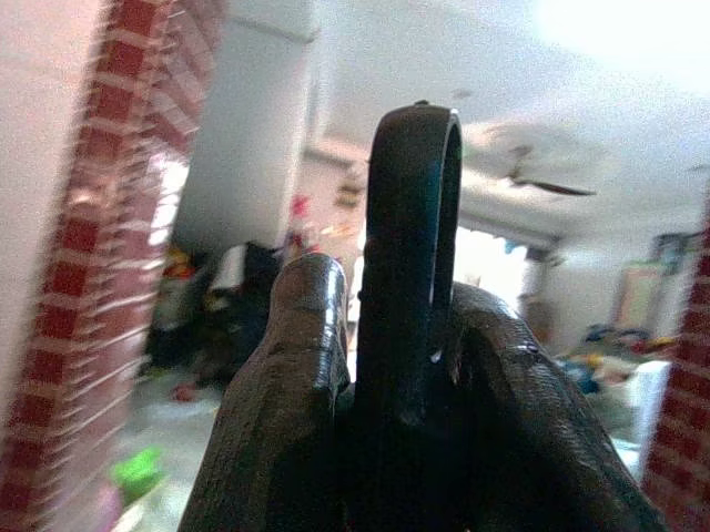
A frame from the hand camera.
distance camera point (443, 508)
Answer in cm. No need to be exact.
6 cm.
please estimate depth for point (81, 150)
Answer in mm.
531 mm.
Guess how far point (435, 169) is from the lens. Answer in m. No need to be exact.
0.06 m.
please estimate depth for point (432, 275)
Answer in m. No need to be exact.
0.06 m.
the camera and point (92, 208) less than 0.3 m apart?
Nope.
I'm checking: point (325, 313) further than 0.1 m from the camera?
Nope.
